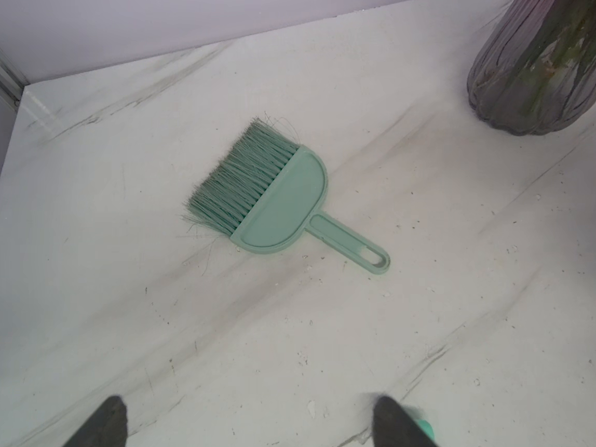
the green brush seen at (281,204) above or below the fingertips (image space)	Above.
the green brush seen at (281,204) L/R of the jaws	Right.
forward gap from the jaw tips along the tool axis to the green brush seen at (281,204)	25.2 cm.
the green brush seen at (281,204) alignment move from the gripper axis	2.8 cm right, 5.5 cm down.
